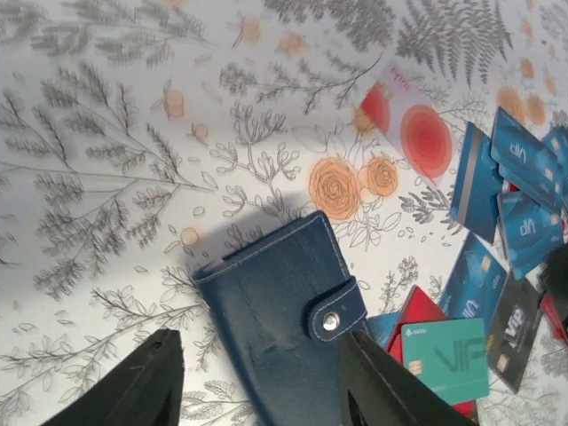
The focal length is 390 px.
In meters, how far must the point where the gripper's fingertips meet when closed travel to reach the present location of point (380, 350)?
0.030

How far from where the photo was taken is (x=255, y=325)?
0.183 meters

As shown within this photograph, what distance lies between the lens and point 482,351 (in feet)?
0.938

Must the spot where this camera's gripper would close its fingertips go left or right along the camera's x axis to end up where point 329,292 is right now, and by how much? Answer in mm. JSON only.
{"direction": "right", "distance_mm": 29}

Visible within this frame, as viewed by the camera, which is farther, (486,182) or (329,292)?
(486,182)

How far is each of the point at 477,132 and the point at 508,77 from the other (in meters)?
0.080

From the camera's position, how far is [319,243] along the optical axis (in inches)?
8.02

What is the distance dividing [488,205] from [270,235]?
0.208 meters

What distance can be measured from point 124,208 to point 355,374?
13.0 cm

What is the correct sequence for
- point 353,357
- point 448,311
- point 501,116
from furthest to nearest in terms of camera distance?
point 501,116
point 448,311
point 353,357

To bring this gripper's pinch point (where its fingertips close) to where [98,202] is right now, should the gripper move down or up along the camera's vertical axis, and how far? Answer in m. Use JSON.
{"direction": "up", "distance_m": 0.039}

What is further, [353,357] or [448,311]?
[448,311]

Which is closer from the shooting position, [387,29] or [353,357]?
[353,357]

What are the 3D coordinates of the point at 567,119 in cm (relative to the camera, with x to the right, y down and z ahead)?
(28.0, -9.3, 39.9)

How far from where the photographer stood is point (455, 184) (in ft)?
0.973

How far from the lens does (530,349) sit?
1.043 ft

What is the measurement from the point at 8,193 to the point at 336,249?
156 millimetres

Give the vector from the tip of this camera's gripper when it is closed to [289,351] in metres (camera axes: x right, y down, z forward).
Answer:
(0.008, 0.034, 0.094)

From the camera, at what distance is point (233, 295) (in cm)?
17.9

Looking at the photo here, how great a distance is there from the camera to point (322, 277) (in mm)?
202

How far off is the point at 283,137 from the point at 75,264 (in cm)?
12.8

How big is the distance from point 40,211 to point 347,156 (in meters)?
0.173

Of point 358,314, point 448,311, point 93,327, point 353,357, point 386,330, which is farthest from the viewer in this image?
point 448,311

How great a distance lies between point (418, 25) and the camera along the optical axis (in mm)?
299

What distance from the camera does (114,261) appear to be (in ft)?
0.549

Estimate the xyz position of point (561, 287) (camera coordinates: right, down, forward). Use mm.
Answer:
(237, 64, 346)

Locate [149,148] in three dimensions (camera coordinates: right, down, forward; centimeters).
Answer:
(-6.5, -3.1, 18.1)
